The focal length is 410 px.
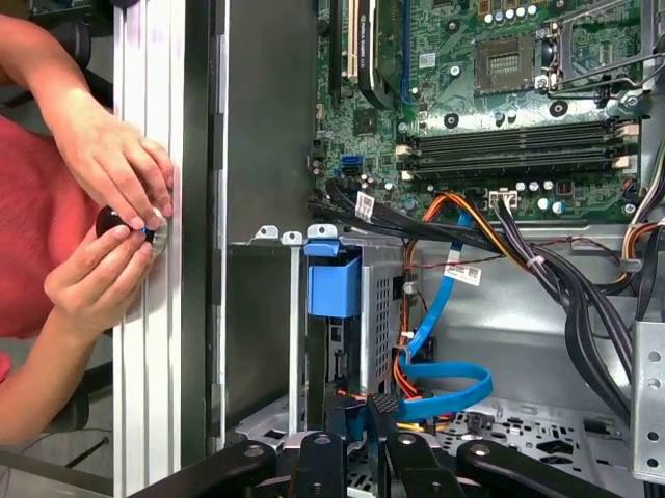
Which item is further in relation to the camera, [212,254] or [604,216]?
[604,216]

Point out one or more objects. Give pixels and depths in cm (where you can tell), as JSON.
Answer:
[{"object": "blue flat cable", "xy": [444, 369]}, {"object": "table rail", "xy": [145, 343], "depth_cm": 49.6}]

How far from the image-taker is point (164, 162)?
463 mm

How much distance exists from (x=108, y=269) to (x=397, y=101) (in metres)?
0.328

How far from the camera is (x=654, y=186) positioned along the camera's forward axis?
265 mm

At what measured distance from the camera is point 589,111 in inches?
11.27

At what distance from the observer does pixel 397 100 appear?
0.329m

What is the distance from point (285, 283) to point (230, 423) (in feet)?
0.413

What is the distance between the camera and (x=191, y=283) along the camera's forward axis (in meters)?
0.232

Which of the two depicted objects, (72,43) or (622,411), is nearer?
(622,411)

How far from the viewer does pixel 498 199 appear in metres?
0.285

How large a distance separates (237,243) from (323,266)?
0.058 meters

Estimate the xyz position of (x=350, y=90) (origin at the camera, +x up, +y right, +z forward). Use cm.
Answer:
(14.2, 1.8, 35.7)

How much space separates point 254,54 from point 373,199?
122 millimetres

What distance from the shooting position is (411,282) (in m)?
0.279

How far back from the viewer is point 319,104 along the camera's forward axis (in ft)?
1.215

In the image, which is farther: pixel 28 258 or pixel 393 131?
pixel 28 258

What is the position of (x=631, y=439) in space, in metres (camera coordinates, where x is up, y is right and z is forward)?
(-0.072, 0.117, 0.158)
